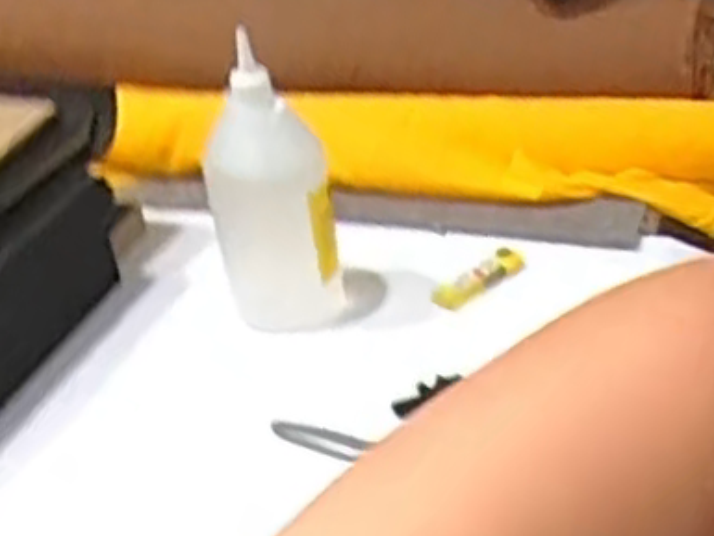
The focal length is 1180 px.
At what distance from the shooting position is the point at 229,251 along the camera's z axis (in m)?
0.80

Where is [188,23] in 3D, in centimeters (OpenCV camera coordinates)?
(-14.0, -20.7, 105.1)

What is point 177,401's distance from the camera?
794mm

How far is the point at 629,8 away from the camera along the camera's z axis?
93.0 cm

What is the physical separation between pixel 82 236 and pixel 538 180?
342 mm

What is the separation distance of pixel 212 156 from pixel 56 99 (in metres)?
0.16

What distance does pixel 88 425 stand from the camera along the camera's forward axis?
0.82 meters

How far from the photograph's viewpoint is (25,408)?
2.769ft

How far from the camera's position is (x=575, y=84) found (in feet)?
3.45

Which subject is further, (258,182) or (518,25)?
(518,25)

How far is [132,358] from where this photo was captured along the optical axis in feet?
2.79

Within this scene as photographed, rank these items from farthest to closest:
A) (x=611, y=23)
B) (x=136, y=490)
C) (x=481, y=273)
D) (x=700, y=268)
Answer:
(x=611, y=23) > (x=481, y=273) > (x=136, y=490) > (x=700, y=268)

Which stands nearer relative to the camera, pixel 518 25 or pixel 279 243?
pixel 279 243

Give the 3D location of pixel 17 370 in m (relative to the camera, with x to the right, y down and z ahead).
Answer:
(-0.233, 0.072, 0.851)

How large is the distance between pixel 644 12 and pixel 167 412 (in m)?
0.48

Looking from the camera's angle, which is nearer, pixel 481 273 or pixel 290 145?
pixel 290 145

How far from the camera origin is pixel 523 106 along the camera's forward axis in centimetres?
91.6

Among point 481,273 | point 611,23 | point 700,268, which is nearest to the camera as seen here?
point 700,268

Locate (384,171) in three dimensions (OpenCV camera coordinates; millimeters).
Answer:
(24, -78, 978)

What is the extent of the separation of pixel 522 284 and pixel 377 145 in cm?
19.5

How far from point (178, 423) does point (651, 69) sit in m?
0.50

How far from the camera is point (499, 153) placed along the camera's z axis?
0.93 meters

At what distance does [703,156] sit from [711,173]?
0.050 ft
